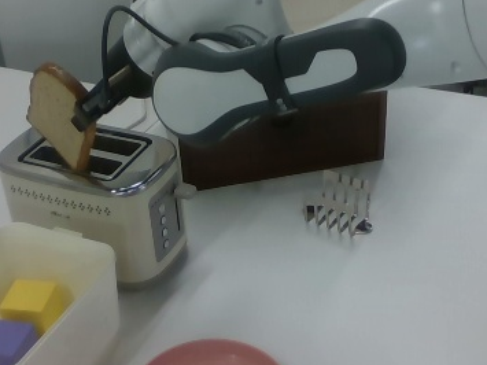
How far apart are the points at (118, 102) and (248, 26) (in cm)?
22.6
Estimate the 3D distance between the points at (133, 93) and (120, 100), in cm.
3.8
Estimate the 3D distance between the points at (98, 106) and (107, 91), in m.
0.051
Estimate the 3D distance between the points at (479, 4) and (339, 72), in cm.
12.0
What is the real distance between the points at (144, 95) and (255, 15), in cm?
19.7
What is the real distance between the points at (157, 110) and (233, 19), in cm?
12.6
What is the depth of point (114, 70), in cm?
95.0
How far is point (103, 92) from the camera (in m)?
0.975
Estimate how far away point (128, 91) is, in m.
0.958
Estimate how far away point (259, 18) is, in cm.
82.3
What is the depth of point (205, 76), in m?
0.758
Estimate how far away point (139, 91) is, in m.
0.956
